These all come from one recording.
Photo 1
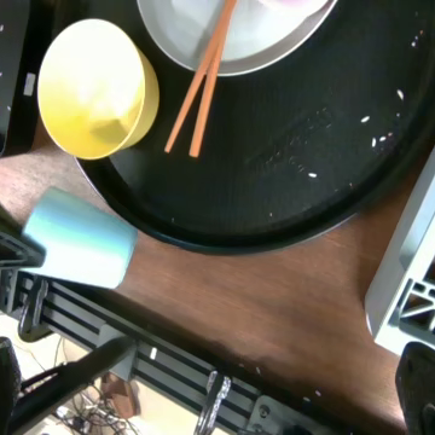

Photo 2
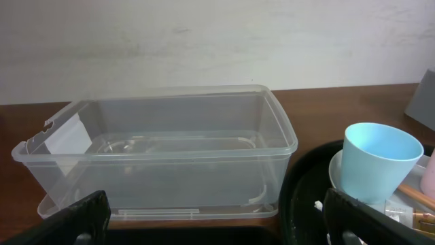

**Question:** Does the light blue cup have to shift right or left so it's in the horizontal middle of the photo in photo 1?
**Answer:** right

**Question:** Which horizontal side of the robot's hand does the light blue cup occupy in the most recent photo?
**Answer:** right

